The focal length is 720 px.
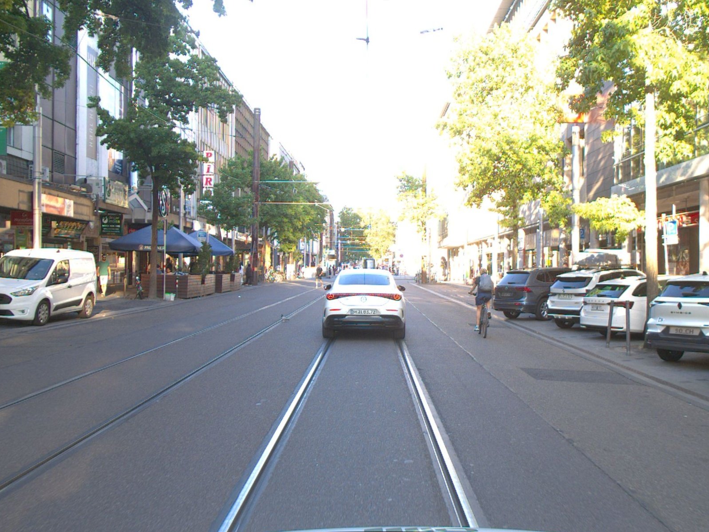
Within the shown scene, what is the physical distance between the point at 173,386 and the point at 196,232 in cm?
3460

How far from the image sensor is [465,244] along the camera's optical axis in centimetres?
6877

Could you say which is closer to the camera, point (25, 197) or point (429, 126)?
point (25, 197)

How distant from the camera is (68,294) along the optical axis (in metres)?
19.4

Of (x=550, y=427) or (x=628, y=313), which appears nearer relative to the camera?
(x=550, y=427)

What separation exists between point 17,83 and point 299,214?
56.6 metres

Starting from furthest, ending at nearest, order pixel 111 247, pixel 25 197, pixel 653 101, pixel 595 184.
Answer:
pixel 111 247
pixel 595 184
pixel 25 197
pixel 653 101

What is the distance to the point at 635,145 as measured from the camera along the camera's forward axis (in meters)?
25.4

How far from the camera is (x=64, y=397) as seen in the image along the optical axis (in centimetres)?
857

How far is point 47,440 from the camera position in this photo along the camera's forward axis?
656 cm

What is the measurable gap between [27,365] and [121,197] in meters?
21.2

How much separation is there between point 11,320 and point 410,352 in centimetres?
1028

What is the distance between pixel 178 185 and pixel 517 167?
613 inches

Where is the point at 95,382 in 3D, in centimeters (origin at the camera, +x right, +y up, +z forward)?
(-348, -149, 977)

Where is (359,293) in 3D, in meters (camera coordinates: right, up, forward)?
(0.10, -0.53, 14.64)

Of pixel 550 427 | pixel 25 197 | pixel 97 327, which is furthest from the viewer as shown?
pixel 25 197

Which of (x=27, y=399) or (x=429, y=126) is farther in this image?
(x=429, y=126)

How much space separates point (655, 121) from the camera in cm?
1447

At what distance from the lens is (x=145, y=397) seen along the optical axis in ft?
28.2

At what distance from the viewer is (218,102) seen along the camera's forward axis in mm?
31750

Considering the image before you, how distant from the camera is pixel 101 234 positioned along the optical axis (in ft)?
106

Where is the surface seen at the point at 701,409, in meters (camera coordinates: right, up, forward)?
(4.18, -1.65, 8.47)

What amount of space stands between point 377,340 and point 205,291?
2170 centimetres
